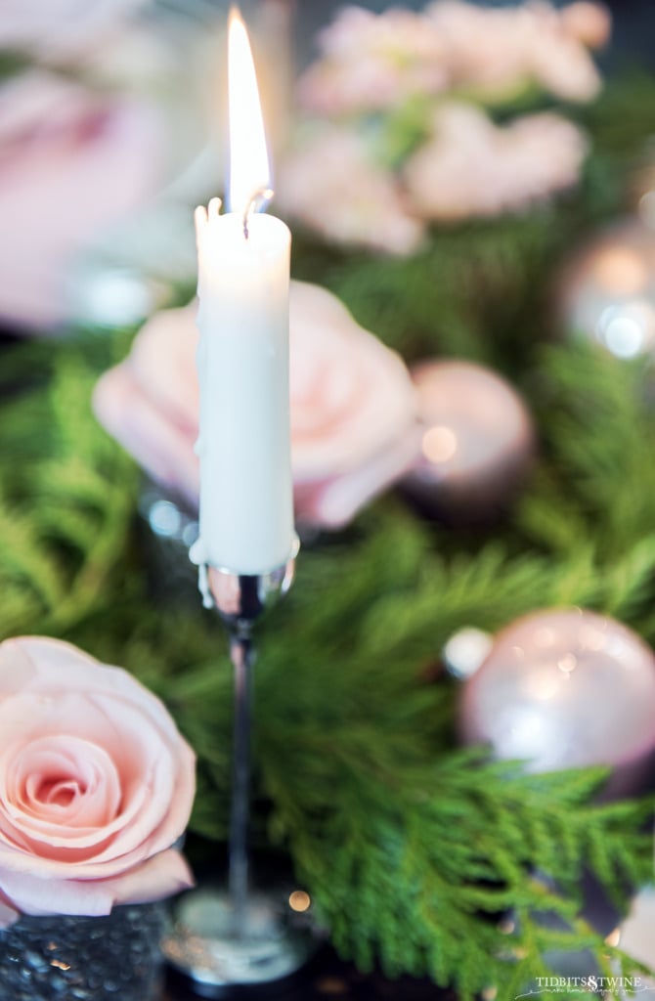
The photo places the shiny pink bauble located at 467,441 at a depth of 58cm.
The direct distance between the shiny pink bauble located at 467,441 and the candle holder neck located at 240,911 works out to 20cm.
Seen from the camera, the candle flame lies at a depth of 37cm.
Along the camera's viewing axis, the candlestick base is 45cm out.
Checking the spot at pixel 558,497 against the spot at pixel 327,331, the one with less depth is the spot at pixel 327,331.
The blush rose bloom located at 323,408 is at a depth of 46cm.
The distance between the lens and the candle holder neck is 45cm.
